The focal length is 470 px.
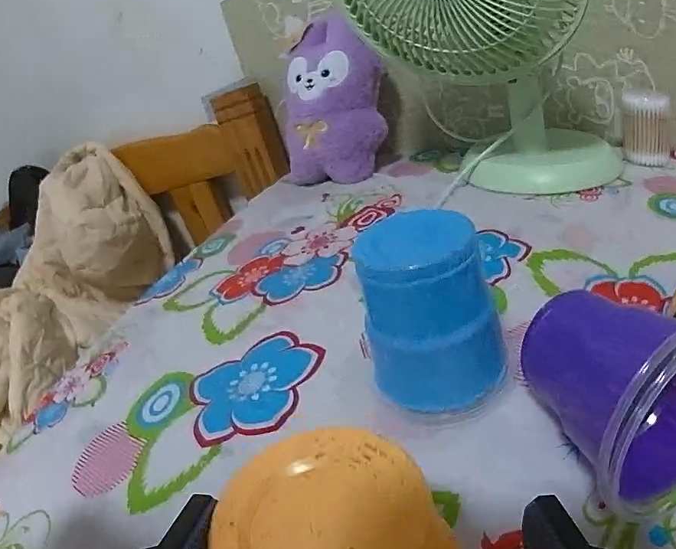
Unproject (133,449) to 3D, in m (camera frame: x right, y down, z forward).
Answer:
(-0.127, 0.100, 0.255)

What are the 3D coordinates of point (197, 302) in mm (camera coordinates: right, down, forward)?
(-122, 21, 400)

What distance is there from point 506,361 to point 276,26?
1.880ft

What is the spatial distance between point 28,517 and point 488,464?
0.279 metres

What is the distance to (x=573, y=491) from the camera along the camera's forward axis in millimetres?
153

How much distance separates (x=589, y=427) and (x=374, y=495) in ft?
0.266

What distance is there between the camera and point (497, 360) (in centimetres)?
20.4

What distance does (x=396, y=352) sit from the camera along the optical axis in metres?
0.197

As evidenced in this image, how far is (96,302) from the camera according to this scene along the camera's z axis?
70.7cm

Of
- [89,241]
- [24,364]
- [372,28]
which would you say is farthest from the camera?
[89,241]

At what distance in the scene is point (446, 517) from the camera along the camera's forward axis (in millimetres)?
162

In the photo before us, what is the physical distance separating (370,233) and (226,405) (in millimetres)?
134

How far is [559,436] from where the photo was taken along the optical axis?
178mm

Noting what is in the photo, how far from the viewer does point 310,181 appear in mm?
594

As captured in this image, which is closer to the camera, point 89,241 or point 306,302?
point 306,302

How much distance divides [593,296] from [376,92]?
17.18 inches

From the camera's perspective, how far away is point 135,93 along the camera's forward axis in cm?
74.7

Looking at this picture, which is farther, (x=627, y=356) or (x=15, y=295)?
(x=15, y=295)

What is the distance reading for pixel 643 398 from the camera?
0.359 feet

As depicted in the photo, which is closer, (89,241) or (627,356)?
(627,356)

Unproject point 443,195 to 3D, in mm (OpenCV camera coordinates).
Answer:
(98, -77, 438)

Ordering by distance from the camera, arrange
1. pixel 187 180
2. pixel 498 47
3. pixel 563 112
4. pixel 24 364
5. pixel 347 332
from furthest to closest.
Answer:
pixel 187 180 > pixel 563 112 > pixel 24 364 > pixel 498 47 > pixel 347 332

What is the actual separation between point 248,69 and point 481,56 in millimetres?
412
